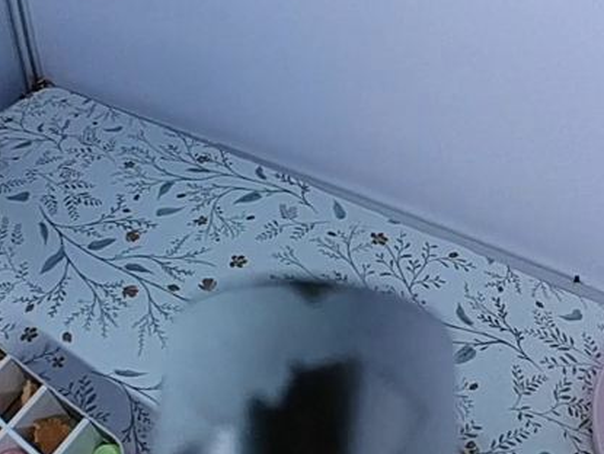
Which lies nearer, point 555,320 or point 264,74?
point 555,320

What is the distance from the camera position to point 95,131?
63.6cm

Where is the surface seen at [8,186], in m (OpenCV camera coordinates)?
(-0.366, -0.047, 0.543)

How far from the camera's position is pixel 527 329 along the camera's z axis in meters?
0.428

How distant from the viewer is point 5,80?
71.8 centimetres

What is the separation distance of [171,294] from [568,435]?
0.372 meters

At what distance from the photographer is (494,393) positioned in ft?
1.249

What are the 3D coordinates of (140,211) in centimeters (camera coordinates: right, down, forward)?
(-17.6, -1.6, 52.3)

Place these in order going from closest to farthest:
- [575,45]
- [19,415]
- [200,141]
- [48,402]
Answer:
[19,415] < [48,402] < [575,45] < [200,141]

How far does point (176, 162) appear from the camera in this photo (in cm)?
58.9

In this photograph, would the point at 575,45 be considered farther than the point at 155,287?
No

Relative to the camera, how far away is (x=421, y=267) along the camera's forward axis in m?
0.481

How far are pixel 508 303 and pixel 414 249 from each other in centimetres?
11.1

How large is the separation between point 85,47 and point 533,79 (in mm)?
614

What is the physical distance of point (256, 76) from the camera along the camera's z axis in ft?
1.797

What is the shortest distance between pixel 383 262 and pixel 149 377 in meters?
0.246

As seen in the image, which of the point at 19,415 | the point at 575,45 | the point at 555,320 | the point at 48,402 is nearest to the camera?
the point at 19,415

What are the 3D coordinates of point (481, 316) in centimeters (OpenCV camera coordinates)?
(16.7, 8.4, 43.8)

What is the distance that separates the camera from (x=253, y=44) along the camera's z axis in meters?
0.523

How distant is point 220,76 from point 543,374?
47.8cm

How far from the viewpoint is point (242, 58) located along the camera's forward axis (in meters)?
0.542

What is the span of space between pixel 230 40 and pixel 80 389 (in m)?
0.398

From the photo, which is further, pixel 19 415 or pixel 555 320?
pixel 555 320
